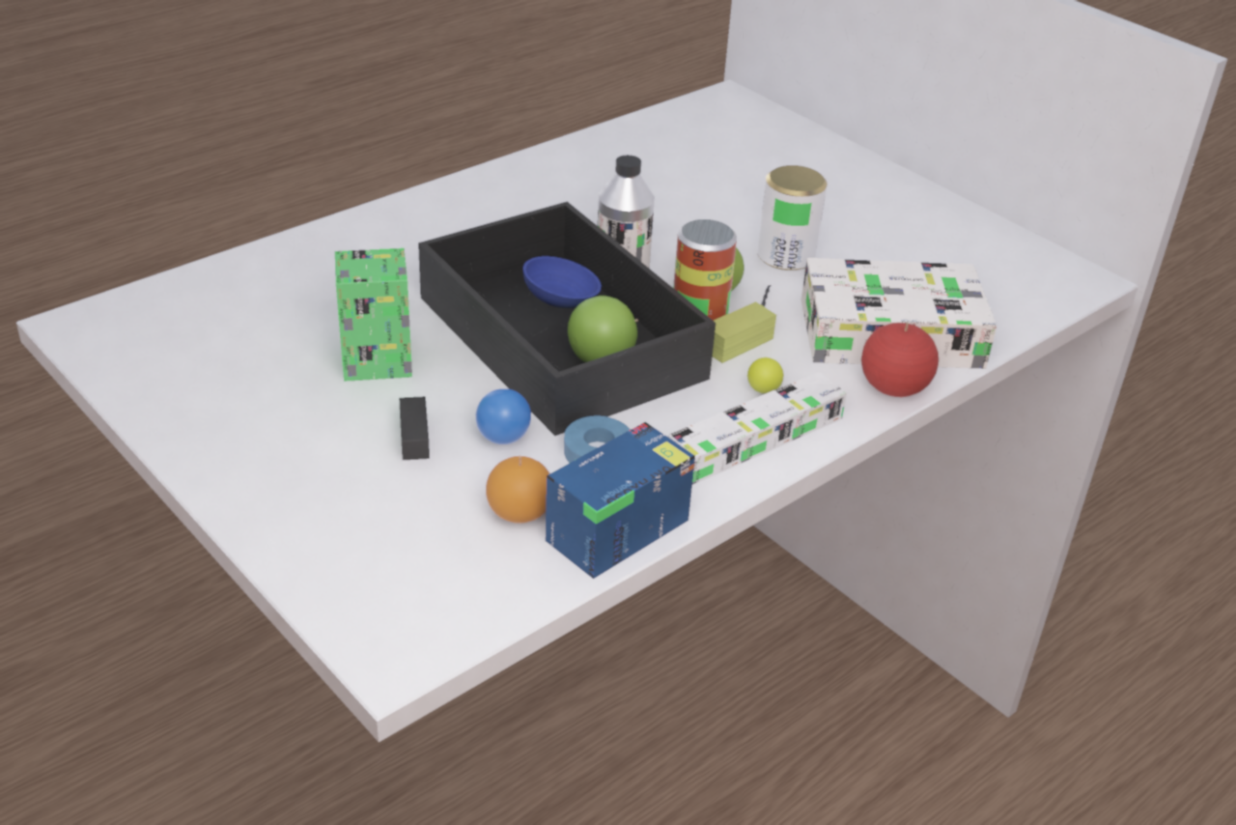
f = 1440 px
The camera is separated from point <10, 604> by 235 centimetres.
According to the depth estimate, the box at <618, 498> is 129 centimetres from the camera.
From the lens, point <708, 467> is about 143 centimetres away.
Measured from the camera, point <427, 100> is 389 centimetres away.
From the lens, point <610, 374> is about 148 centimetres away.
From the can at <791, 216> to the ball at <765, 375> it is 27 centimetres.
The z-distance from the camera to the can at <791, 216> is 172 centimetres.
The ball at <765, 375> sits 154 centimetres from the camera.
